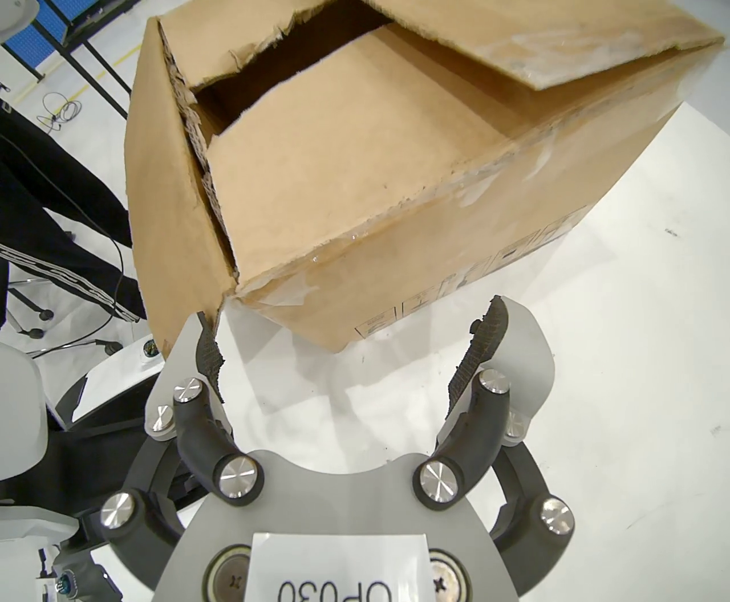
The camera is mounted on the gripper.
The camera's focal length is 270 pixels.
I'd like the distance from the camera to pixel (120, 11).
Approx. 82.8 centimeters.

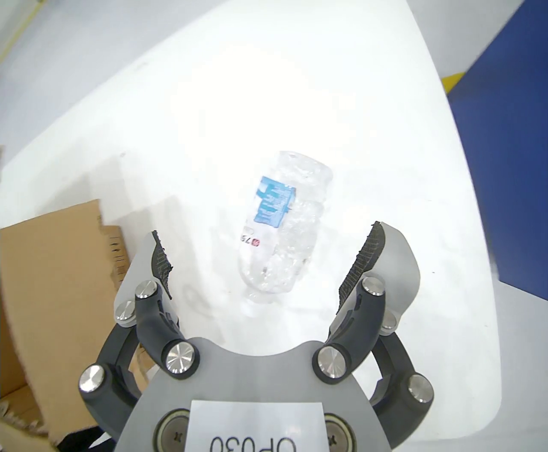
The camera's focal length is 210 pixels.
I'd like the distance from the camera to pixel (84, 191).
Approx. 38.5 centimeters.

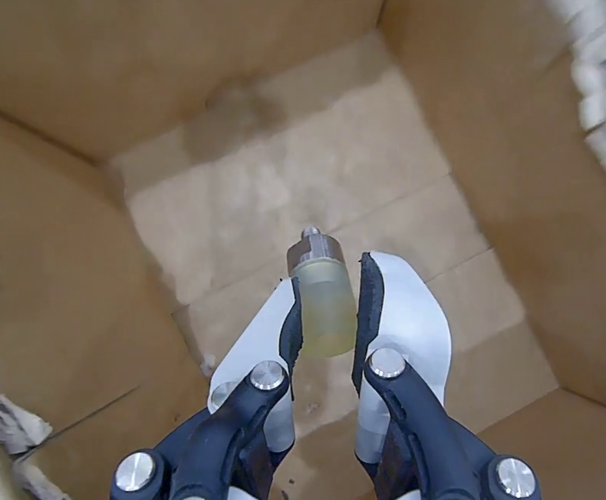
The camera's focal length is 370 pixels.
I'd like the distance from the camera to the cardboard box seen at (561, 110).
Approx. 14.3 centimeters.

